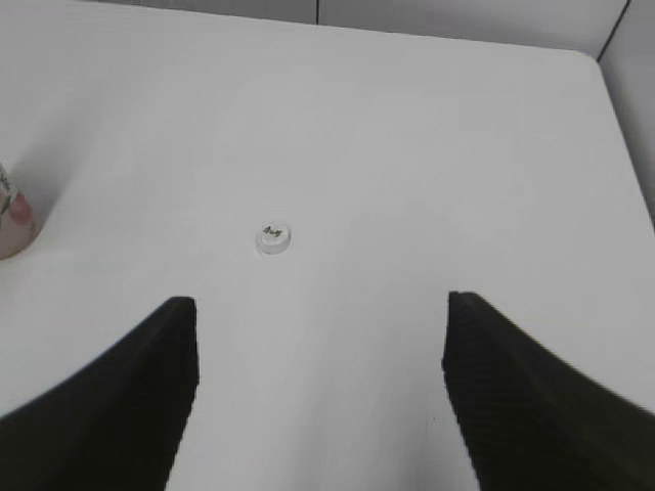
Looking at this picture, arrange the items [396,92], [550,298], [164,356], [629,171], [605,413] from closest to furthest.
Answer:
[605,413]
[164,356]
[550,298]
[629,171]
[396,92]

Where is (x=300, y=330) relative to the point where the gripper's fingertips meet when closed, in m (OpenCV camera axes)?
(-0.022, 0.056, 0.269)

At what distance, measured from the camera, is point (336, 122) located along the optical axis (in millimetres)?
546

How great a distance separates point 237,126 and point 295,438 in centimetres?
32.6

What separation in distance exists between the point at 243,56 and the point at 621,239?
1.505 feet

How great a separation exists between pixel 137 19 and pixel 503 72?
1.538 feet

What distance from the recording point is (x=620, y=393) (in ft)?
1.208

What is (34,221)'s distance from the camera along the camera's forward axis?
1.452 ft

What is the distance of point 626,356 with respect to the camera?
1.266 ft

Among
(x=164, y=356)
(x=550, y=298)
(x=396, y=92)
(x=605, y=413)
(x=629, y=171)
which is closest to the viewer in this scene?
(x=605, y=413)

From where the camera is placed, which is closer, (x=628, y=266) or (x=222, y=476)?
(x=222, y=476)

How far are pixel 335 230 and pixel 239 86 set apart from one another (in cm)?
23.5

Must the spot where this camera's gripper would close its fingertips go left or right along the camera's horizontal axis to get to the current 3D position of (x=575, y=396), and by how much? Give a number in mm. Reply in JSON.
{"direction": "right", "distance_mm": 38}

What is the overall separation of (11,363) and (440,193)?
15.03 inches

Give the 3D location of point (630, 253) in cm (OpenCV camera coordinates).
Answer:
(26.5, 2.4, 44.7)

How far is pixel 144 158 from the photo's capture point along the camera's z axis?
0.504 metres

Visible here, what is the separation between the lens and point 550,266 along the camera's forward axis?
1.428 ft

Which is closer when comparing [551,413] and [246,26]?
[551,413]

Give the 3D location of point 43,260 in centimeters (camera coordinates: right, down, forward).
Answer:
(-24.1, 2.8, 42.6)

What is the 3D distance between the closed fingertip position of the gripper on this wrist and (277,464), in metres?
0.249

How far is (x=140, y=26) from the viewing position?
0.650m

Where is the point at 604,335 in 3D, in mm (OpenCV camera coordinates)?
(214, 85, 396)

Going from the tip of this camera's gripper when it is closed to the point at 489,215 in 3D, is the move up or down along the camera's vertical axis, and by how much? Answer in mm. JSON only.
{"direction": "up", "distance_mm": 36}

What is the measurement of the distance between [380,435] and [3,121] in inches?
19.37

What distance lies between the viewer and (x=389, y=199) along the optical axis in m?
0.478

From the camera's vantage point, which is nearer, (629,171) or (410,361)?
(410,361)

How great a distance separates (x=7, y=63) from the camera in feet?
1.945
